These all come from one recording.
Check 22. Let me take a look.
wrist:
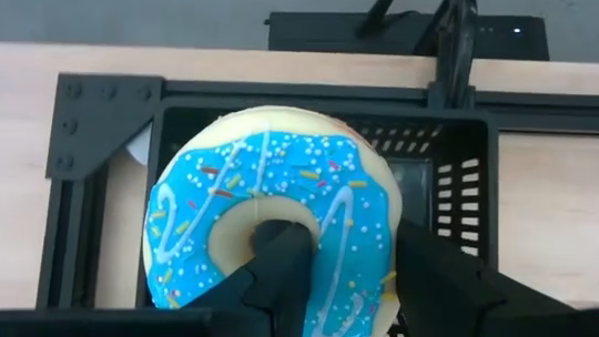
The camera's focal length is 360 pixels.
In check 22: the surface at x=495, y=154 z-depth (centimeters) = 15.3
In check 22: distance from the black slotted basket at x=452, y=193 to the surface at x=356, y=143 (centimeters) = 11.2
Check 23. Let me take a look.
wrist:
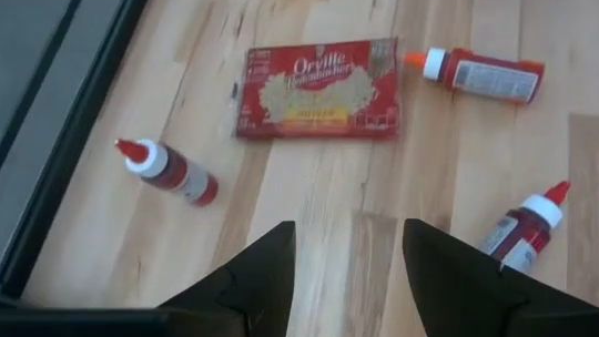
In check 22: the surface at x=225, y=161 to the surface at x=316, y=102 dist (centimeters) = 10.8
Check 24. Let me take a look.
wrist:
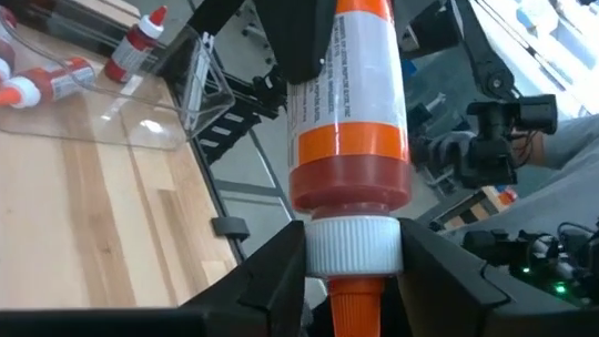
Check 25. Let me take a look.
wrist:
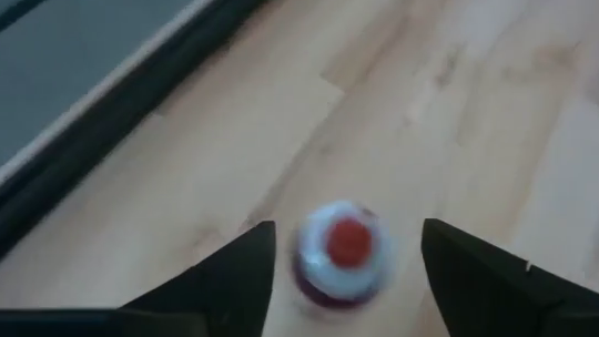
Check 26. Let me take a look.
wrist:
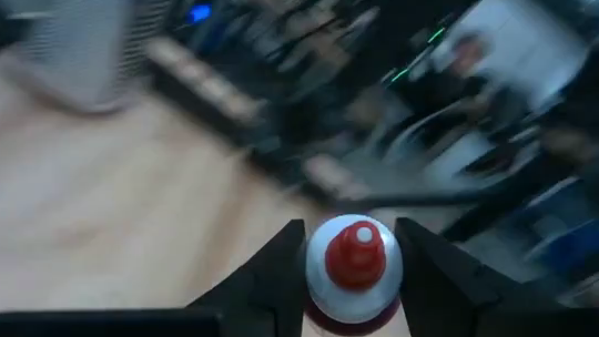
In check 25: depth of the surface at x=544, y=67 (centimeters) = 25.5
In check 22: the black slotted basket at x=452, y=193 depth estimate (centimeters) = 18.2
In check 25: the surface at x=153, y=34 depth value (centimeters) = 28.1
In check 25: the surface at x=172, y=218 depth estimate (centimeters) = 20.9
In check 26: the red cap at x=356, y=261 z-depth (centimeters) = 8.9
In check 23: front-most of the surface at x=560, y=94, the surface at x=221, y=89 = surface at x=560, y=94
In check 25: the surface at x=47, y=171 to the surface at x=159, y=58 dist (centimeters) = 9.5
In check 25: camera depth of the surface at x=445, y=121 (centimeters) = 23.5
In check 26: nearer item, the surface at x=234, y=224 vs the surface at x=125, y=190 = surface at x=125, y=190
